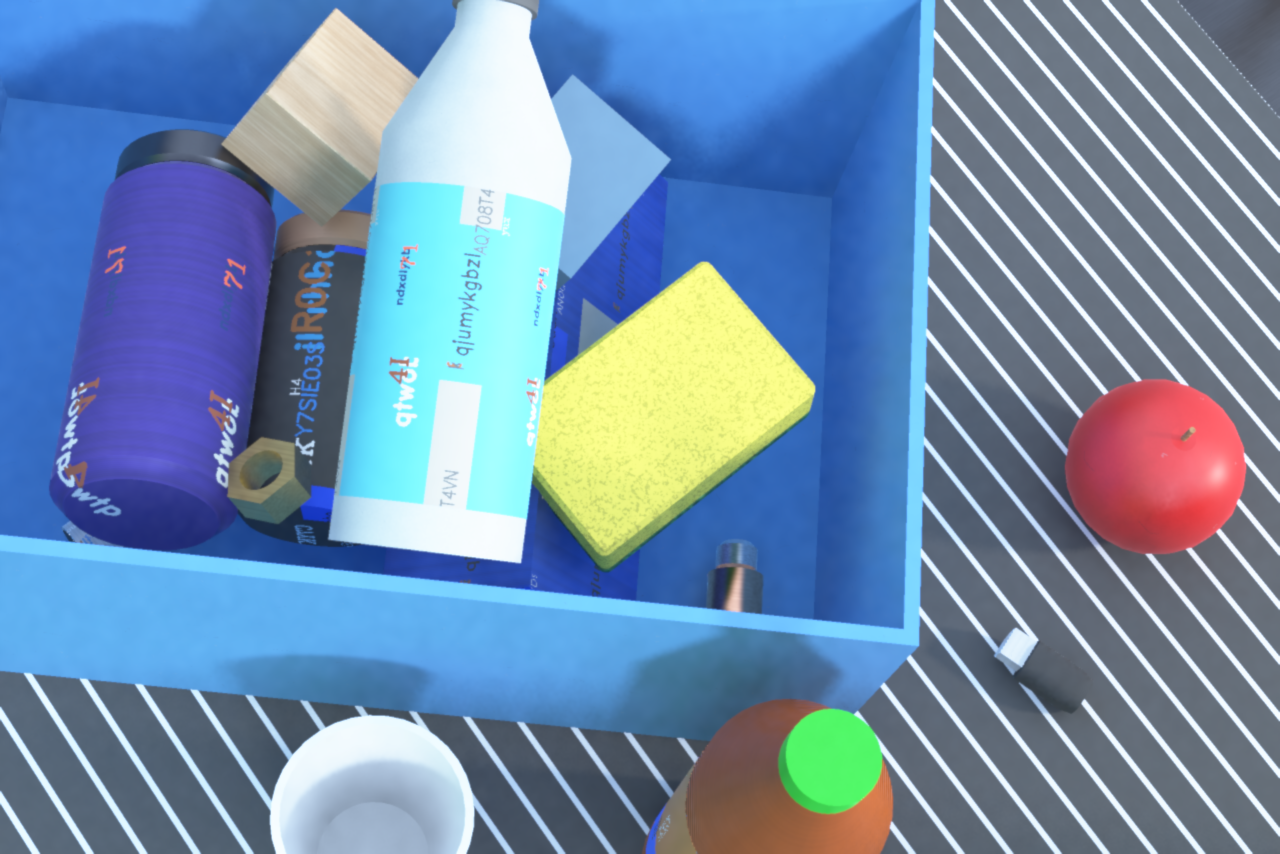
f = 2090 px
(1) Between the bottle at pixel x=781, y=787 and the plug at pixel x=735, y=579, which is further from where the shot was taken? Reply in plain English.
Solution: Farther: the plug
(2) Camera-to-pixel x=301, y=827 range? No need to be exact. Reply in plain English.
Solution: Estimated at 778 mm.
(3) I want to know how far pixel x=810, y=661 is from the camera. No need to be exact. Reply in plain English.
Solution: 731 mm from the camera.
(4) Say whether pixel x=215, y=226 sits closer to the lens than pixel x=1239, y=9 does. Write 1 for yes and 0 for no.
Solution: 1
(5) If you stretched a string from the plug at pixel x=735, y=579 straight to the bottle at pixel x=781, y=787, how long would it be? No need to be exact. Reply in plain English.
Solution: Roughly 205 mm in a straight line.
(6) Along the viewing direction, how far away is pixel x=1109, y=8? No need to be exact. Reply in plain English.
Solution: 1008 mm.
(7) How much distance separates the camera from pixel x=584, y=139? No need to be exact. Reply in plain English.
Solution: Approximately 765 mm.
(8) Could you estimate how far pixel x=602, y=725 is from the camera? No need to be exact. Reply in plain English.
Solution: 845 mm, roughly.
